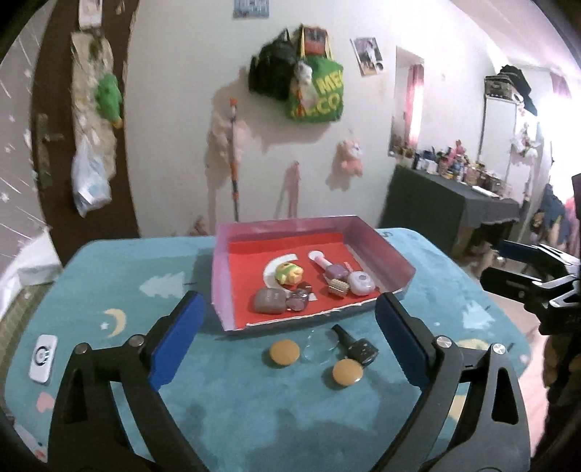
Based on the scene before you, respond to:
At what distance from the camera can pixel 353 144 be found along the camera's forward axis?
1.291 m

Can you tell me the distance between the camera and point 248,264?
1.417ft

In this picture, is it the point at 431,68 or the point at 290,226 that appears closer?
the point at 290,226

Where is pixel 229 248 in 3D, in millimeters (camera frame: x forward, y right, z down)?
(449, -121, 33)

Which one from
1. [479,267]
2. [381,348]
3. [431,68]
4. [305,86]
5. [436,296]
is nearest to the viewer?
[381,348]

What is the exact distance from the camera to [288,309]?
1.089ft

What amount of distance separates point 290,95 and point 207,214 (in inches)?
34.23

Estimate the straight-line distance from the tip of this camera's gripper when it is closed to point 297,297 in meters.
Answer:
0.204

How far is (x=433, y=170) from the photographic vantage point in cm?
143.4

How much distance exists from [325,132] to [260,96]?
456mm

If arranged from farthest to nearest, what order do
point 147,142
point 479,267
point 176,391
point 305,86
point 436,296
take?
point 479,267, point 147,142, point 305,86, point 436,296, point 176,391

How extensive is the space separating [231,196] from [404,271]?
46.42 inches

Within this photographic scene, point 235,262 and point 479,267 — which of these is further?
point 479,267

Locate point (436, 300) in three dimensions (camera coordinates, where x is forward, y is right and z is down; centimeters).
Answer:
(34.9, 28.5, 13.1)

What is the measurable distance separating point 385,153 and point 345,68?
671mm

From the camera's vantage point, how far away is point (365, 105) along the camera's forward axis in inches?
49.20

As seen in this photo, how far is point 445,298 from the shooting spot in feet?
1.144

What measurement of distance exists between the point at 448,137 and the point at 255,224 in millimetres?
1996

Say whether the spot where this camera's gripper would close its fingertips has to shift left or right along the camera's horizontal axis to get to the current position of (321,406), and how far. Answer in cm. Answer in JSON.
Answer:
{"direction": "right", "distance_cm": 3.8}

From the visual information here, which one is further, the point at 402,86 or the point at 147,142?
the point at 402,86

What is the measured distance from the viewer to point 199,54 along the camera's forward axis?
890 mm

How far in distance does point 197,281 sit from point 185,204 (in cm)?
107.3

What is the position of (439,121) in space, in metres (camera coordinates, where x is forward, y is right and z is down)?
(1.402, 1.267, -0.929)

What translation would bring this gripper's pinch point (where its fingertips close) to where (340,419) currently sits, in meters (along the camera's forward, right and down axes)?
(0.051, 0.058, 0.175)

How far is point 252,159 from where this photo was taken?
1.273m

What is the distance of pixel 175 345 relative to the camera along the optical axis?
0.076 metres

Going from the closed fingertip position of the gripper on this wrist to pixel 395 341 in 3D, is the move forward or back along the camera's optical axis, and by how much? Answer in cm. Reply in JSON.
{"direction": "back", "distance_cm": 4.6}
